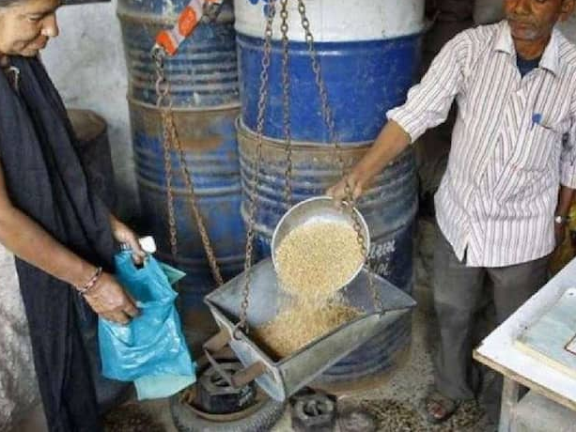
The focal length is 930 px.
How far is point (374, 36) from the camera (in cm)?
282.2
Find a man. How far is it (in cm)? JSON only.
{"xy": [501, 149], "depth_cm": 263.0}
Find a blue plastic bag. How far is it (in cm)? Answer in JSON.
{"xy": [147, 332], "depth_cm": 258.2}
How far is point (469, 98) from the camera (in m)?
2.69
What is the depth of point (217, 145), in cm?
343.8
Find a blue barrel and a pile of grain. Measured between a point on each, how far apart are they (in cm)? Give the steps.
Blue barrel: at (340, 24), depth ≈ 278.3 cm
Pile of grain: at (302, 324), depth ≈ 262.6 cm
Difference across the image ≈ 88.0 cm
Depth difference = 278.3 - 262.6 = 15.7 cm
Straight-line distance = √(difference across the image² + depth difference²) = √(88.0² + 15.7²) = 89.4 cm
